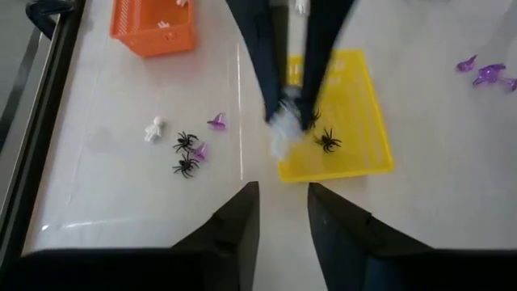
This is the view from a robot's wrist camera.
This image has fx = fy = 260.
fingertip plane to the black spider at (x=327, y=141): 20.8 cm.
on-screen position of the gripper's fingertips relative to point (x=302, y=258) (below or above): Above.
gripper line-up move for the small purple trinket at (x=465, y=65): Right 26.7 cm / up 4.1 cm.
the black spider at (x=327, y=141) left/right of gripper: Right.
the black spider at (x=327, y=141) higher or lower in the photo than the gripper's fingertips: Higher.
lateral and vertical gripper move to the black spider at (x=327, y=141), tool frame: Right 7.1 cm / down 4.7 cm.
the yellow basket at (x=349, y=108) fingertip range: 25.7 cm.
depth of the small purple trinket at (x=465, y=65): 35.1 cm.
